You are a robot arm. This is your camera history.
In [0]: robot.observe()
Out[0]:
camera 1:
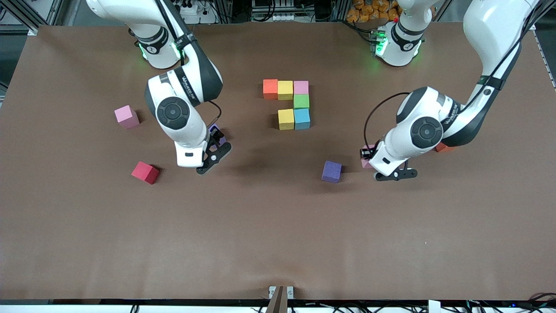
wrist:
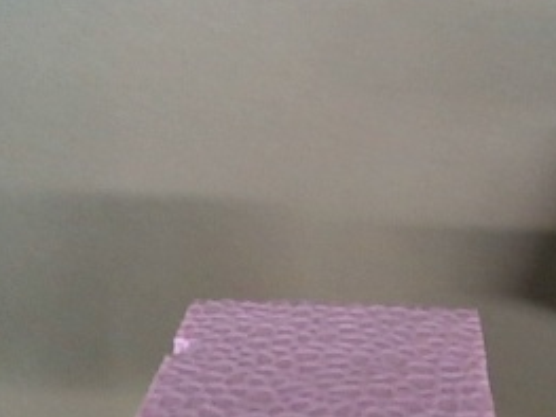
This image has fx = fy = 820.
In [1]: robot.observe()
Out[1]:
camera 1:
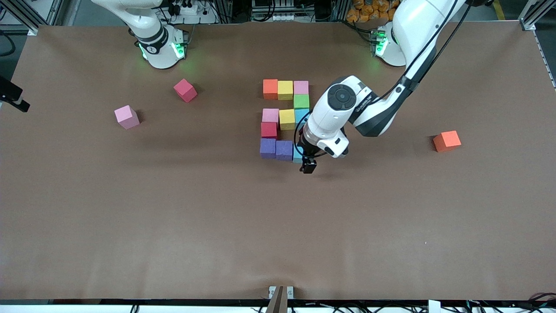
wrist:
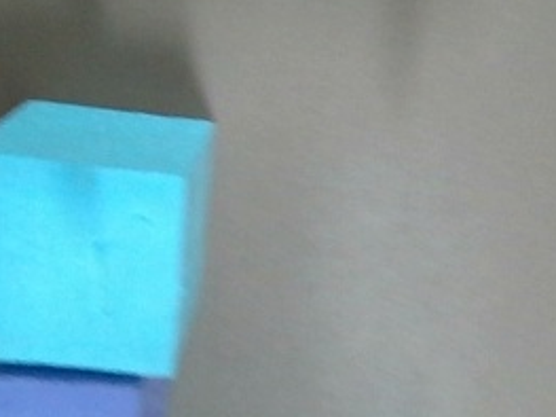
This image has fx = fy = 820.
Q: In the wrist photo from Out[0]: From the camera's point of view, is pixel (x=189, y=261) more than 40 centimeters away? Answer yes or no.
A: no
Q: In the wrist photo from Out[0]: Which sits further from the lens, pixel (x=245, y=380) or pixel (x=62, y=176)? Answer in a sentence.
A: Pixel (x=62, y=176) is the farther one.
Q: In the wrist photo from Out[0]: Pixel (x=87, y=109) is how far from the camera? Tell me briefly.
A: Looks like 27.5 centimeters.
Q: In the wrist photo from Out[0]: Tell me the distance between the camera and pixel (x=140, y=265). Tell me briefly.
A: Roughly 29.0 centimeters.
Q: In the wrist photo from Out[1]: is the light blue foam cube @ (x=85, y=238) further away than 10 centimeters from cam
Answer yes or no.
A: yes
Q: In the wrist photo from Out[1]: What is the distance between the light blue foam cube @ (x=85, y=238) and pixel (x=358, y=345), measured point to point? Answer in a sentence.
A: The distance is about 12.0 centimeters.
